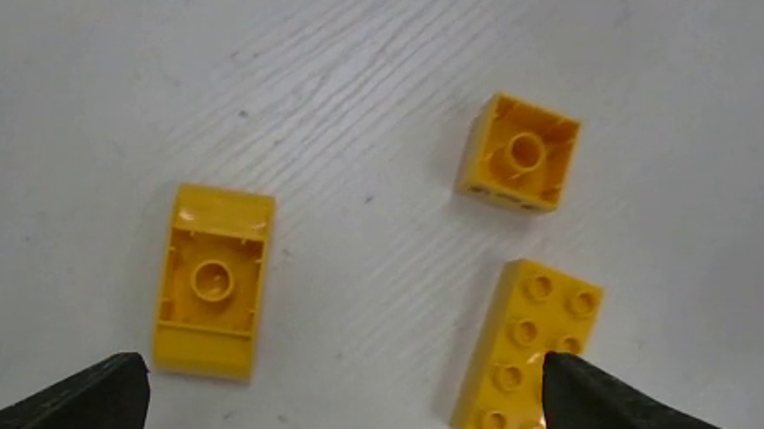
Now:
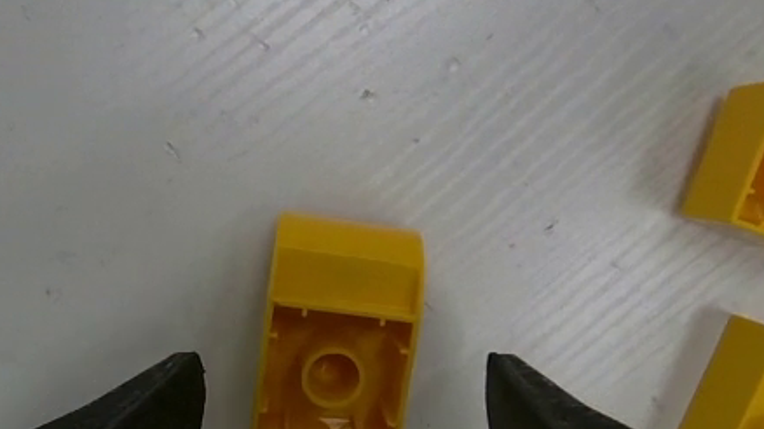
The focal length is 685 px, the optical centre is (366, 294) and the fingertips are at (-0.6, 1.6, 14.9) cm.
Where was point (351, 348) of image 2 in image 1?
[224, 261]
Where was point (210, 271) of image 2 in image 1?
[135, 223]
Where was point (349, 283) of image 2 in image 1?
[223, 217]
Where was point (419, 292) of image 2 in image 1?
[270, 226]
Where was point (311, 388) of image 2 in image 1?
[197, 286]
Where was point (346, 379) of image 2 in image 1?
[221, 281]
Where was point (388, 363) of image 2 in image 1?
[249, 272]
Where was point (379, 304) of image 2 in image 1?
[242, 229]
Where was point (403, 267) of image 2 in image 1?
[259, 208]
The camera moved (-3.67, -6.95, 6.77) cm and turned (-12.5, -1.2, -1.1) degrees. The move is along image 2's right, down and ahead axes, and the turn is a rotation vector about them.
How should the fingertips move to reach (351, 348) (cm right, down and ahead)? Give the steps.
In image 1: (224, 261)
Lens distortion: small
Without the rotation = (224, 261) rotated by (12.5, 1.2, 1.1) degrees = (236, 105)
Disparity in y = 105 − 348 = -243 px
Pixels from centre = 105 − 294 = -189 px
Depth = (focal length × move down − pixels from centre × move ahead) / disparity = (685 × (-6.95) − (-189) × 6.77) / (-243) = (-4760.75 − (-1279.53)) / (-243) = -3481.22 / (-243) = 14.3 cm
Right of the camera = (x − centre x) × depth / focal length = (351 − 366) × 14.3 / 685 = -0.3 cm
Down from the camera = (y − centre y) × depth / focal length = (348 − 294) × 14.3 / 685 = 1.1 cm
From the fingertips = (right, down, depth) − fingertips = (-0.3, 1.1, 14.3) − (-0.6, 1.6, 14.9) = (0.3, -0.5, -0.6) cm
Is that point where the fingertips would close? yes
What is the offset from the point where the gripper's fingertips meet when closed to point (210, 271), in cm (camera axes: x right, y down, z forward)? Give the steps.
In image 1: (135, 223)
Lens distortion: small
Without the rotation = (135, 223) rotated by (12.5, 1.2, 1.1) degrees = (143, 62)
Disparity in y = 62 − 271 = -209 px
Pixels from centre = 62 − 294 = -232 px
Depth = (focal length × move down − pixels from centre × move ahead) / disparity = (685 × (-6.95) − (-232) × 6.77) / (-209) = (-4760.75 − (-1570.64)) / (-209) = -3190.11 / (-209) = 15.3 cm
Right of the camera = (x − centre x) × depth / focal length = (210 − 366) × 15.3 / 685 = -3.5 cm
Down from the camera = (y − centre y) × depth / focal length = (271 − 294) × 15.3 / 685 = -0.5 cm
From the fingertips = (right, down, depth) − fingertips = (-3.5, -0.5, 15.3) − (-0.6, 1.6, 14.9) = (-2.9, -2.1, 0.4) cm
Is that point where the fingertips would close? no
